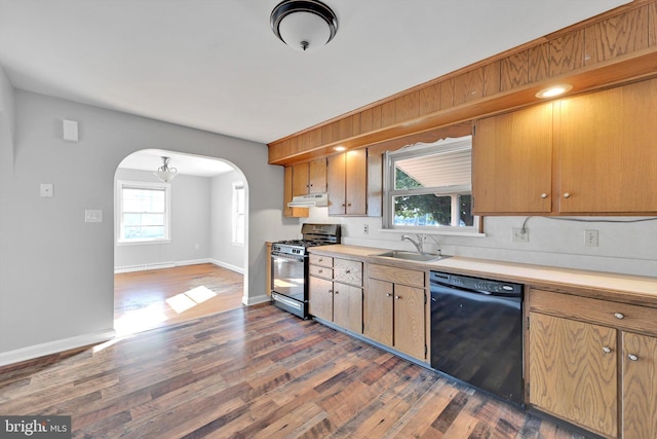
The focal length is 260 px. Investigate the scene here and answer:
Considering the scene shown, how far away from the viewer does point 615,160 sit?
5.43ft

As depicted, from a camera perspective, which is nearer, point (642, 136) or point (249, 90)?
point (642, 136)

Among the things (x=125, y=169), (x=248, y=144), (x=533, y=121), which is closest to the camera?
(x=533, y=121)

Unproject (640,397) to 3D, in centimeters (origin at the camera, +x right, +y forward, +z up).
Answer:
(168, 142, -96)

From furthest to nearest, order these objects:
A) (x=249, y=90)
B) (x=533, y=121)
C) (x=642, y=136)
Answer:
(x=249, y=90)
(x=533, y=121)
(x=642, y=136)

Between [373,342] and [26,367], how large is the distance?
3.15m

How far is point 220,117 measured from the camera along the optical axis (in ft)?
10.1

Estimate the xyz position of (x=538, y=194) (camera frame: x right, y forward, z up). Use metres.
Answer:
(1.54, 1.94, 0.18)

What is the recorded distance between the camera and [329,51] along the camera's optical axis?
185cm

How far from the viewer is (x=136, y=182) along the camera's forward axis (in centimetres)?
618

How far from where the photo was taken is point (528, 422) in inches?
68.2

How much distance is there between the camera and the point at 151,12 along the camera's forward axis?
150cm

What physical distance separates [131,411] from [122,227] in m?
5.50

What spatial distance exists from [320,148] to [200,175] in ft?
16.6

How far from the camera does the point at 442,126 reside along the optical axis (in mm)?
2480

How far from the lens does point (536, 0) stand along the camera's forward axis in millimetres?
1382

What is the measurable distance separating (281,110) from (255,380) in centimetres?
258

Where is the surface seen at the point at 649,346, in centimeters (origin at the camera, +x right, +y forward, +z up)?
(169, 140, -67)

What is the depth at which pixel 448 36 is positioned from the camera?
65.6 inches

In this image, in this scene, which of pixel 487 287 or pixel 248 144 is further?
pixel 248 144

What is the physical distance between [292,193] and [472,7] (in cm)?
322

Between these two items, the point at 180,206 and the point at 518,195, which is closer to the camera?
the point at 518,195

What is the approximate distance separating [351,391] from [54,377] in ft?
7.98
